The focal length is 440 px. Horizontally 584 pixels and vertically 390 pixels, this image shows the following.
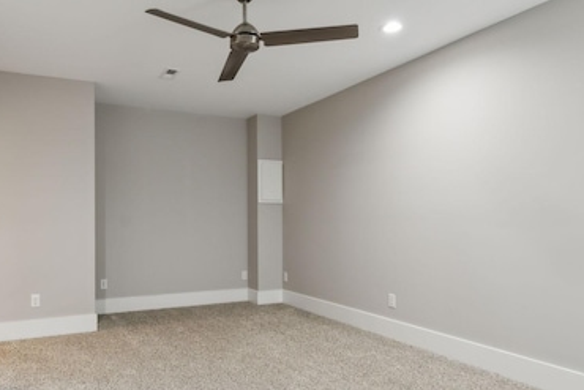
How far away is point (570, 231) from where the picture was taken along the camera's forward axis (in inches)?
114

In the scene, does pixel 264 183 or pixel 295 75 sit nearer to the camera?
pixel 295 75

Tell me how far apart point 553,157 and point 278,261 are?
3.32m

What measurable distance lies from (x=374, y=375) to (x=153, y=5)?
284 centimetres

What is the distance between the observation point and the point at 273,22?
309cm

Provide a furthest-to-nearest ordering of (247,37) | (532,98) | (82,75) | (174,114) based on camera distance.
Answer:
1. (174,114)
2. (82,75)
3. (532,98)
4. (247,37)

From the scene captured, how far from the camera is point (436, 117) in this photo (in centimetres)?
376

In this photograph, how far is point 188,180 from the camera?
5392 mm

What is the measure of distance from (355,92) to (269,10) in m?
1.86

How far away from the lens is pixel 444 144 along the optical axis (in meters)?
3.69

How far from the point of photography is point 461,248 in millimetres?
3528

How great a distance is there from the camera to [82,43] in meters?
3.22

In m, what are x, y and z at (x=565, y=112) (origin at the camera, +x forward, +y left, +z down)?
(2.96, -1.62, -0.48)

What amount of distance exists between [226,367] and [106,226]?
2.58 m

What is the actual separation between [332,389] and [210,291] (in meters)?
2.95

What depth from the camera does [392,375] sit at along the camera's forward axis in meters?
3.10

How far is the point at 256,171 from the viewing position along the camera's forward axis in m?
5.53

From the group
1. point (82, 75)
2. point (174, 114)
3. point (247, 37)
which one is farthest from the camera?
point (174, 114)

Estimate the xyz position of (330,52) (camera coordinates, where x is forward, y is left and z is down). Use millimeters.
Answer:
(3698, -280, -1132)

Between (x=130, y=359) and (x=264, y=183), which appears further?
(x=264, y=183)

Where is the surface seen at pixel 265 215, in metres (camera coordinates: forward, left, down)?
(5.58, 0.36, 0.27)

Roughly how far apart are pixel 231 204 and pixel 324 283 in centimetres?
162

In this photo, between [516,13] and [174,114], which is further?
[174,114]
